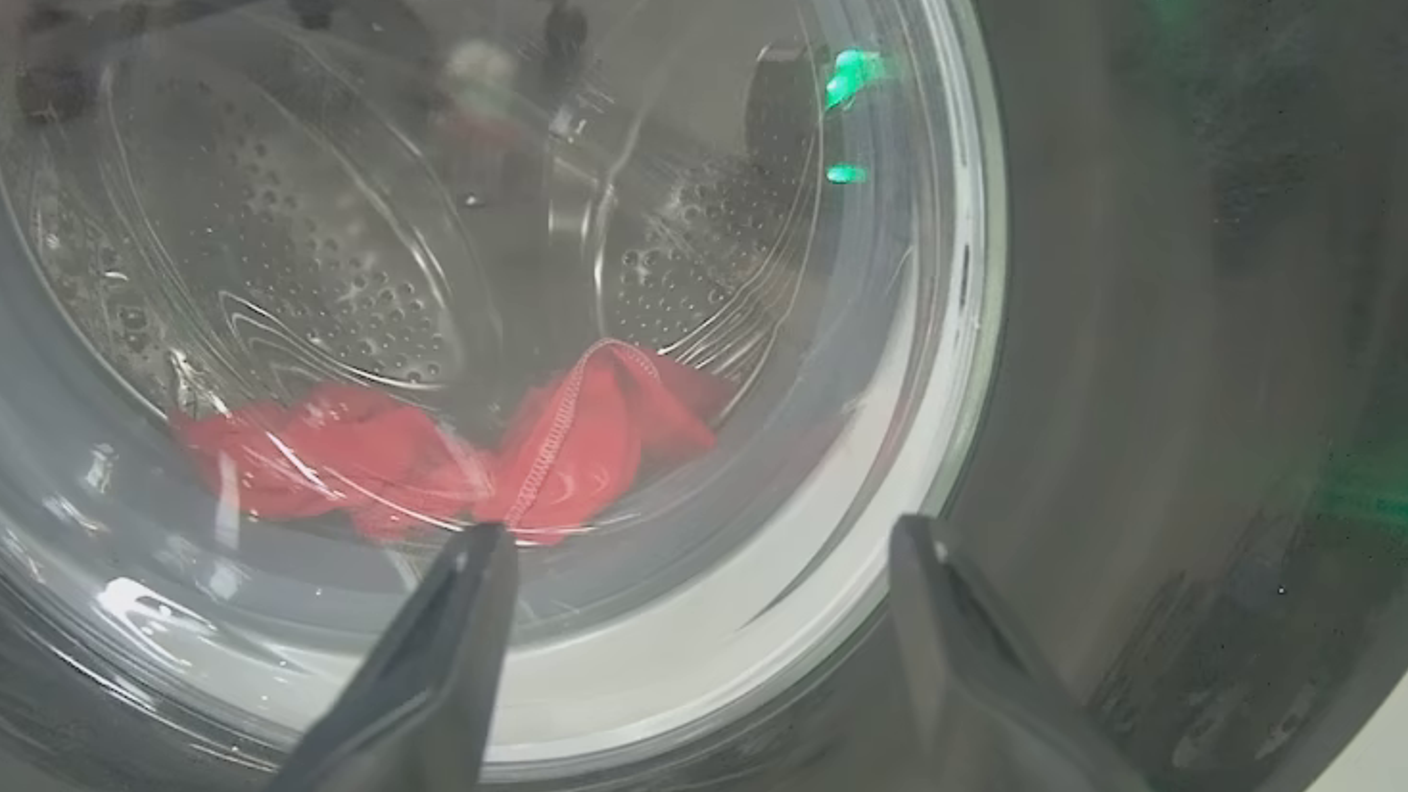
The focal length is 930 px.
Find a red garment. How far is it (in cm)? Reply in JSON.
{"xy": [357, 455], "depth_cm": 37.8}
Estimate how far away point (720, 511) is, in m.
0.34
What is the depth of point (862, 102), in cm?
27.8
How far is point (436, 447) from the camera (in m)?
0.39
